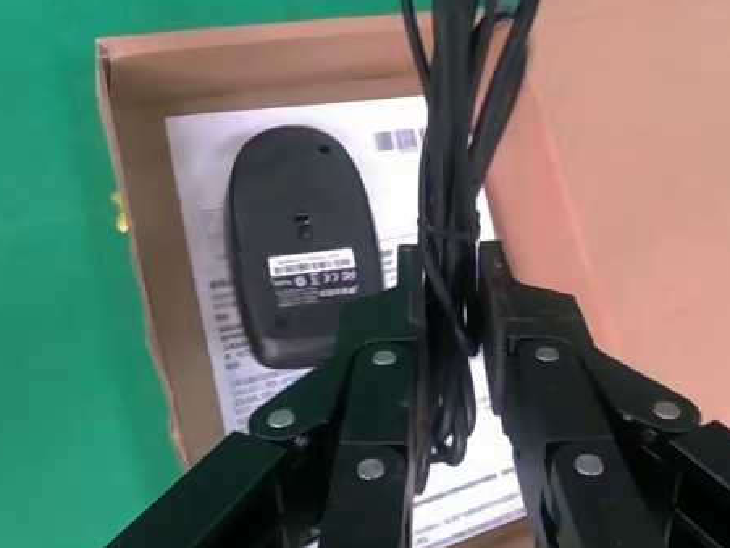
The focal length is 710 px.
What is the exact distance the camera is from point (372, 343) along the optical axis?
11.7 centimetres

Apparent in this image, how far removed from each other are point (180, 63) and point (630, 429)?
244 millimetres

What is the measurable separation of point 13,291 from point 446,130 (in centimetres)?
20.8

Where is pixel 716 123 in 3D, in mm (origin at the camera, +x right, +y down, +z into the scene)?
(174, -75, 337)

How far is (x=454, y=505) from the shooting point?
0.321 meters

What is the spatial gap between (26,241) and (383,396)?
228mm

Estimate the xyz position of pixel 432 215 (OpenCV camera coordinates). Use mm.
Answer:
(14, -12, 147)

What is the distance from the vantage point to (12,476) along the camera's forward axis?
0.268 meters

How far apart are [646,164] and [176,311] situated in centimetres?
21.9

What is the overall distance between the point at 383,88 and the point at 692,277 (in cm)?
17.4

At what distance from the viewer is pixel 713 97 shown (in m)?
0.339

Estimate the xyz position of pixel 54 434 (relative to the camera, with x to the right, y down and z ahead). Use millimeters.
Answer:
(-118, 61, 276)

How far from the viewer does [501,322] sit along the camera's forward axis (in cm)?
12.1

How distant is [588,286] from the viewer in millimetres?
299

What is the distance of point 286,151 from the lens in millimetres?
310

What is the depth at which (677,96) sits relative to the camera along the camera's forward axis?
331 mm

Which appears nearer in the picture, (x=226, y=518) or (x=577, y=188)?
(x=226, y=518)

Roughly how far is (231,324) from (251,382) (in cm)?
2.6

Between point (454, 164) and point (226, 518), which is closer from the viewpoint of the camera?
point (226, 518)

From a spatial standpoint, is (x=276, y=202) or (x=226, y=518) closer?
(x=226, y=518)

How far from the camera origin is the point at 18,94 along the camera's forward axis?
0.292 meters

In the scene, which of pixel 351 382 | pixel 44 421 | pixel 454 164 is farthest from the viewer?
pixel 44 421

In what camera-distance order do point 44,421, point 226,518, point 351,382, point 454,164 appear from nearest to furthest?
point 226,518
point 351,382
point 454,164
point 44,421
